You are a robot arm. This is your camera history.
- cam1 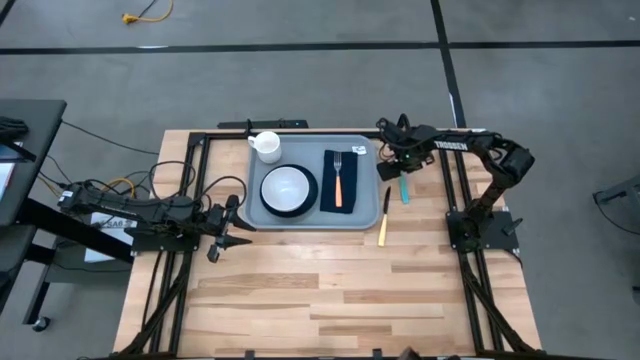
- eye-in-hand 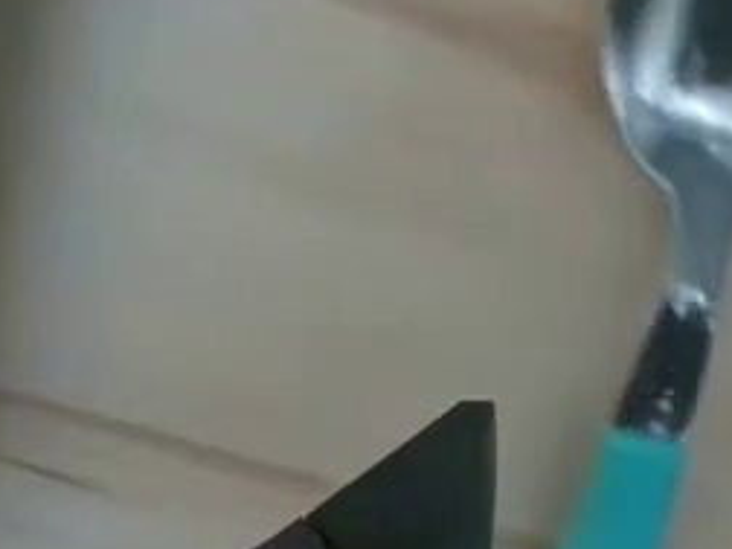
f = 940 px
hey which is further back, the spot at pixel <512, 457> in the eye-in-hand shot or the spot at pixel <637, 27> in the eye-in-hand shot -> the spot at pixel <512, 457> in the eye-in-hand shot
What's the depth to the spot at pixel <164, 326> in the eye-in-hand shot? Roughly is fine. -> 134 millimeters
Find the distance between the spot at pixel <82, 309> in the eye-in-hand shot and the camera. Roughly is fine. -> 135 millimeters
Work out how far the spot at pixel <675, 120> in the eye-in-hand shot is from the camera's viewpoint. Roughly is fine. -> 112 millimeters
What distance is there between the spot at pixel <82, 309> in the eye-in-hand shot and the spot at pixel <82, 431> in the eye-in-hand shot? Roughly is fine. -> 17 millimeters
